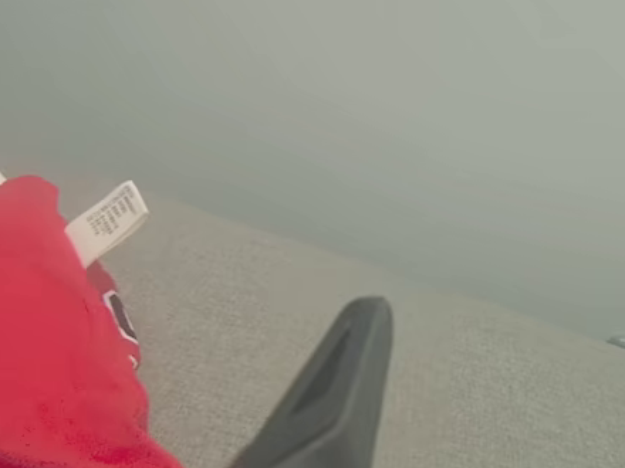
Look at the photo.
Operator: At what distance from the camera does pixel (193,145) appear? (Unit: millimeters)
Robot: 748 mm
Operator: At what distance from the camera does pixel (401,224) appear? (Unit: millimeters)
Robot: 744 mm
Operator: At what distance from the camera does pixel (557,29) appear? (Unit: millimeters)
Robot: 634 mm
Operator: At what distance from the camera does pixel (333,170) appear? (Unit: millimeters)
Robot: 734 mm
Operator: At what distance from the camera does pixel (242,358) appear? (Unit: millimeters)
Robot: 343 mm
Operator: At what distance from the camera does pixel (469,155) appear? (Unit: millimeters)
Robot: 700 mm
